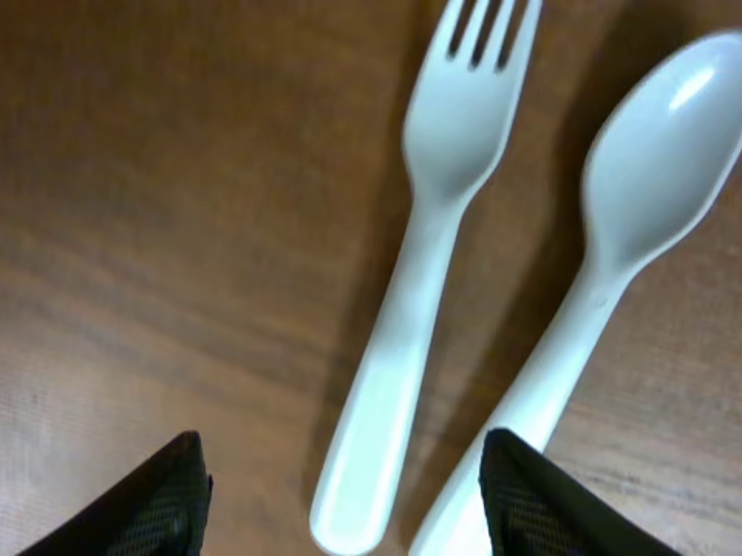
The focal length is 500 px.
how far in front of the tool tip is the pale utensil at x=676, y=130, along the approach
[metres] That'd be 0.06 m.
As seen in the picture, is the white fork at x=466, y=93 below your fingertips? No.
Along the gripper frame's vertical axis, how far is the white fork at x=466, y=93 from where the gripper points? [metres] The TCP, moving up or down in the end effector's frame to center on the white fork at x=466, y=93, needs to go 0.06 m up.
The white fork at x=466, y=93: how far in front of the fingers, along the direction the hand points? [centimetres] I'd say 6 cm.
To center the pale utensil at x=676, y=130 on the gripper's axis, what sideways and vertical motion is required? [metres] It's 0.08 m to the right and 0.05 m up.
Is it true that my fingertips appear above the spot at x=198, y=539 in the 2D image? Yes.
